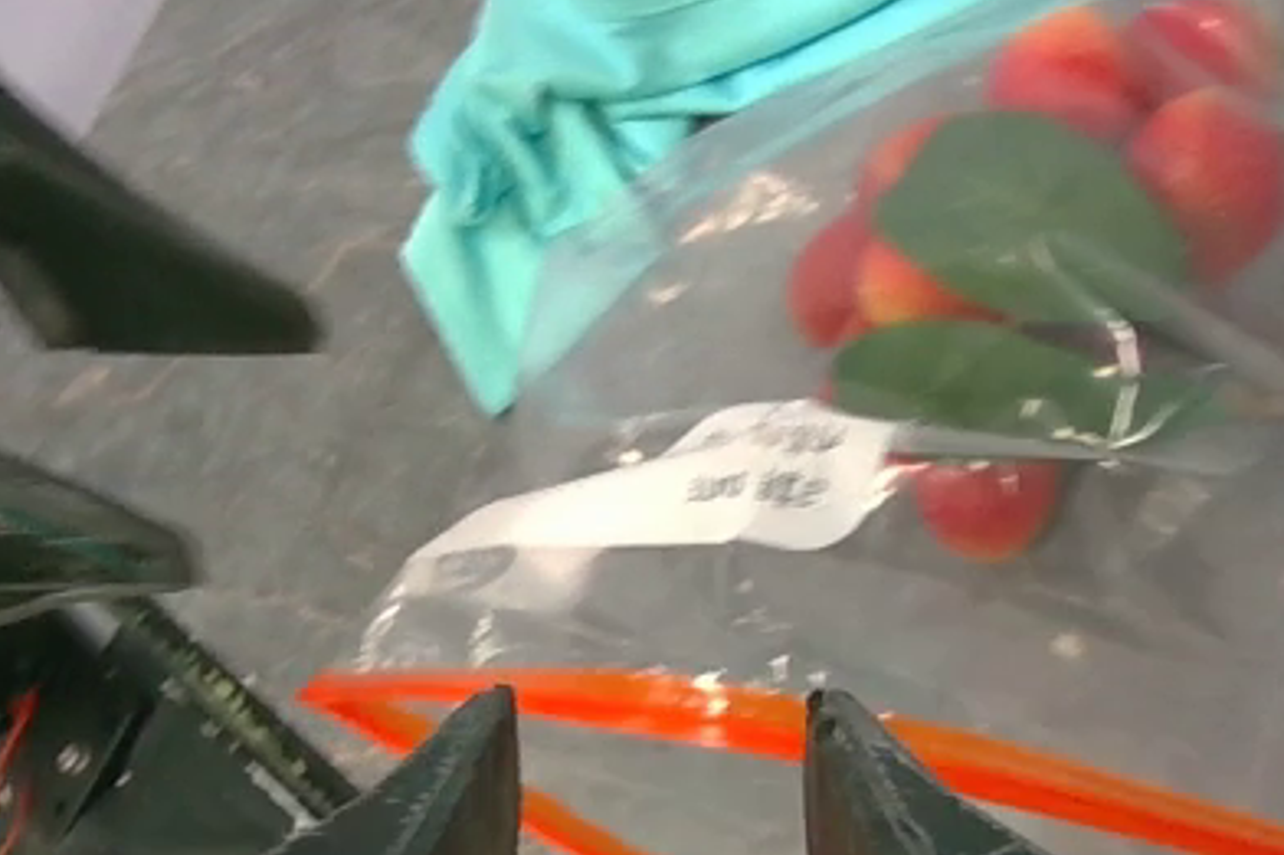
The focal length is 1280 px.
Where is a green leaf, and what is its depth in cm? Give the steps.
Pixel: (1013, 211)
Opposite edges: (927, 141), (1155, 312)
Apparent span = √((1155 - 927)² + (312 - 141)²) = 285 px
True span ≈ 6.2 cm
Depth = focal length · true span / apparent span = 1280 · 6.2 / 285 = 27.8 cm
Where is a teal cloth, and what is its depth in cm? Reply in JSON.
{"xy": [656, 1], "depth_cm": 42.1}
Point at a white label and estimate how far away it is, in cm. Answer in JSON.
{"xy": [787, 476], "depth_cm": 23.2}
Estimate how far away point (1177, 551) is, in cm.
31.7
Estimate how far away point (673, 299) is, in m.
0.432
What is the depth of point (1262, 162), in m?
0.264
